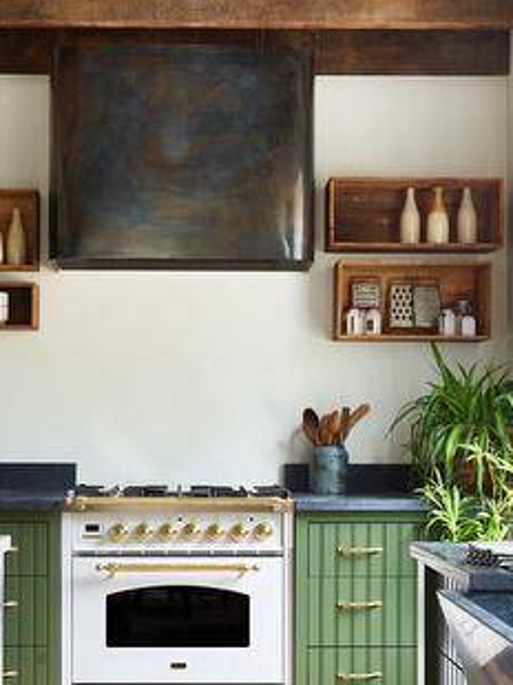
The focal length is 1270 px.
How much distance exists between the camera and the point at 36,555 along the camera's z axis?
14.5 feet

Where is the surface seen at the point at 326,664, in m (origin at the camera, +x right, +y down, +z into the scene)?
(0.25, 1.15, 4.44)

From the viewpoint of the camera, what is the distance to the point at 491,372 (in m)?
4.67

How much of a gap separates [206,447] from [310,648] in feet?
3.37

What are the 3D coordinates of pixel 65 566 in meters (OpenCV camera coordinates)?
(-0.68, 0.80, 4.44)

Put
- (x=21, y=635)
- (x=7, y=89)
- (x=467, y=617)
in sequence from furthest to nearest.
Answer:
(x=7, y=89) → (x=21, y=635) → (x=467, y=617)

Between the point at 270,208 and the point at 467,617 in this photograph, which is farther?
the point at 270,208

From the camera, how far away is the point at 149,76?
4.79 metres

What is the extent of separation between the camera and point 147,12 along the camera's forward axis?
15.1 feet

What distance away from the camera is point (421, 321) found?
16.6 ft

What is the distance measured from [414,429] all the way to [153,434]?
105 cm

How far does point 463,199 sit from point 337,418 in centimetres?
98

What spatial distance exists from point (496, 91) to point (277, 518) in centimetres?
199

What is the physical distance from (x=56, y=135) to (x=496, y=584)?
3127 mm

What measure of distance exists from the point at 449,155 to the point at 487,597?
10.8ft

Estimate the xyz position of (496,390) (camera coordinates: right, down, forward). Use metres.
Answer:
(0.87, 0.18, 4.60)

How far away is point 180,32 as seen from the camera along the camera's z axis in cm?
516

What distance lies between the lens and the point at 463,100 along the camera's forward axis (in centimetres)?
525

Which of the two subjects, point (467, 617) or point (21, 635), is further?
point (21, 635)

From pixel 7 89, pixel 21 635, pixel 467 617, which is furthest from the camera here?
pixel 7 89

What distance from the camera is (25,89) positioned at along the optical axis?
5.22 m

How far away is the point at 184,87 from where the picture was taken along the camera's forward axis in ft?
15.7
